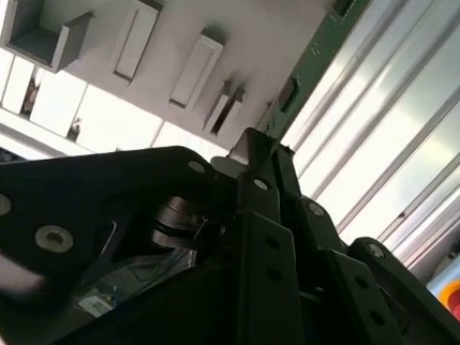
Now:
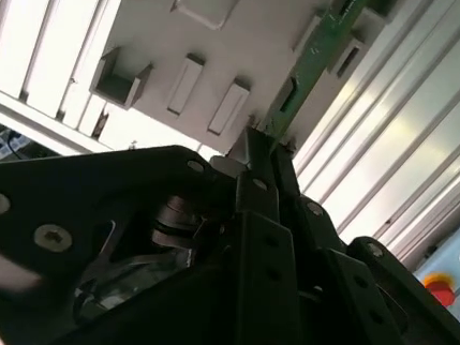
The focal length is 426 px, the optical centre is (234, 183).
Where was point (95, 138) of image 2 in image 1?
[26, 116]
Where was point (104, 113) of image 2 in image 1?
[35, 82]
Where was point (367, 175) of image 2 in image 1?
[377, 156]
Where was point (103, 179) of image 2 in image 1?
on the gripper
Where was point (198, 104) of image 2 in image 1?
[156, 66]
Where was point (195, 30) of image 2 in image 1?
out of view
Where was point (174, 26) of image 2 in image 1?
out of view
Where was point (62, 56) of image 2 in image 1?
out of view
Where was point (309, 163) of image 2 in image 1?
[303, 143]
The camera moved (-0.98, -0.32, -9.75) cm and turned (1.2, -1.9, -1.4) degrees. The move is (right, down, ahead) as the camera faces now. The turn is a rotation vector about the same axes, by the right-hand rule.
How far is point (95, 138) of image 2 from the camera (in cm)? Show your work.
In image 1: (26, 116)
Lens distortion: small
With the camera's turn undone = (26, 116) rotated by (-1.2, 1.9, 1.4) degrees = (45, 121)
Disparity in x = 45 - 95 = -50 px
Pixels from centre = 45 - 234 = -189 px
Depth = (focal length * move right - pixels from centre * move ahead) / disparity = (426 * (-0.98) - (-189) * (-9.75)) / (-50) = (-417.48 - 1842.75) / (-50) = -2260.23 / (-50) = 45.2 cm
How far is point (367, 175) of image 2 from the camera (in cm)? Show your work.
In image 1: (377, 156)
Lens distortion: small
With the camera's turn undone = (377, 156) rotated by (-1.2, 1.9, 1.4) degrees = (393, 168)
Disparity in x = 393 - 367 = 26 px
Pixels from centre = 393 - 234 = 159 px
Depth = (focal length * move right - pixels from centre * move ahead) / disparity = (426 * (-0.98) - 159 * (-9.75)) / 26 = (-417.48 - (-1550.25)) / 26 = 1132.77 / 26 = 43.6 cm
